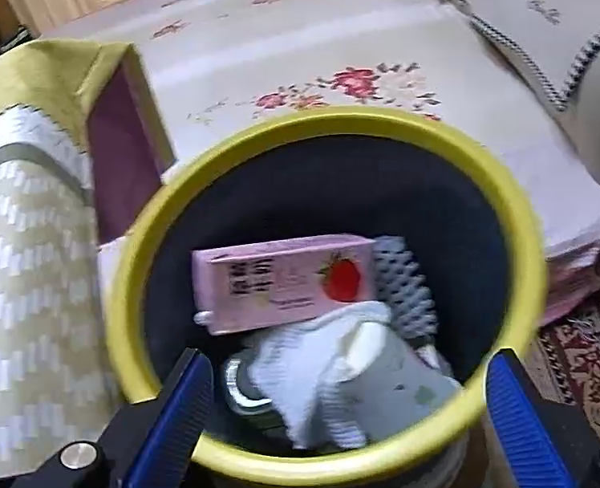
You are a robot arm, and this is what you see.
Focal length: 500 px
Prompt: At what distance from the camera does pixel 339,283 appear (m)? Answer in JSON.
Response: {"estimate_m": 0.343}

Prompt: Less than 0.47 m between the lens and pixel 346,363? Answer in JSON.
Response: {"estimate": true}

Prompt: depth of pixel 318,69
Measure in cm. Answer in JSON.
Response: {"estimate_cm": 127.0}

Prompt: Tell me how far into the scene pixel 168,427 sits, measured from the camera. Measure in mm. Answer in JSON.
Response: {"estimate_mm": 88}

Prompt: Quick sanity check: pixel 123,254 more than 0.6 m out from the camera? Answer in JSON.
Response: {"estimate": false}

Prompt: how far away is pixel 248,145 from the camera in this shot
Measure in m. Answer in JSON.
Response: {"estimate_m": 0.329}

